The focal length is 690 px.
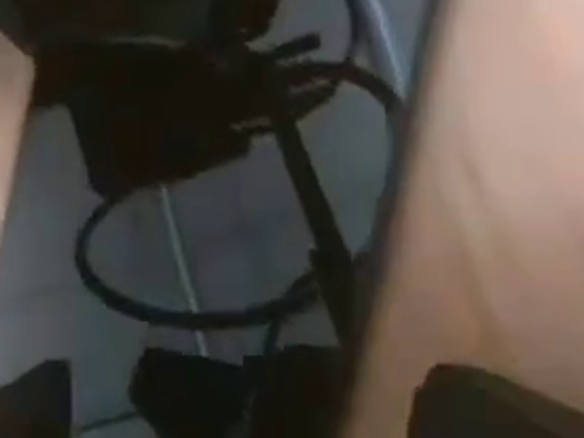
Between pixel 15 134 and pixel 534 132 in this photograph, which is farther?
pixel 15 134

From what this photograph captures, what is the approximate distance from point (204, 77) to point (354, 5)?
27mm

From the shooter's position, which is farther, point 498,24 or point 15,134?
point 15,134

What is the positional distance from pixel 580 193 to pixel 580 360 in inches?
0.91

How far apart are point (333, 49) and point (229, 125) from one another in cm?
2.1

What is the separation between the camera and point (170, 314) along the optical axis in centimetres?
11.7

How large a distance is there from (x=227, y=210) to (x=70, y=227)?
1.25 inches

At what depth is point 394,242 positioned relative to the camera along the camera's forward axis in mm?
109

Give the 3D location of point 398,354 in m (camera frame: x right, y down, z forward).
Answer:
(0.016, 0.021, 0.108)

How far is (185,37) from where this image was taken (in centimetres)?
11.7

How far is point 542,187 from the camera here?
10.4cm

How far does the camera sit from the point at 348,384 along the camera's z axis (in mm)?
108

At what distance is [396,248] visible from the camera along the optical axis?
0.359ft

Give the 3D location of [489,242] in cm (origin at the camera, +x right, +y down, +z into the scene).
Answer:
(2.8, 0.4, 10.6)

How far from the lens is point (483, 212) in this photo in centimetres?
10.6

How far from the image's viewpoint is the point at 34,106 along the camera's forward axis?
5.09 inches

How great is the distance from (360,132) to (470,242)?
0.077 feet

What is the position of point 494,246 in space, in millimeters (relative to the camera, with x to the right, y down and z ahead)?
(29, 4, 105)

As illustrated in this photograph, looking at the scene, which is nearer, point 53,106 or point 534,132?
point 534,132

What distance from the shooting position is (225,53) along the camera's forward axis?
0.117 m

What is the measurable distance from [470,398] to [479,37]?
5.3 centimetres
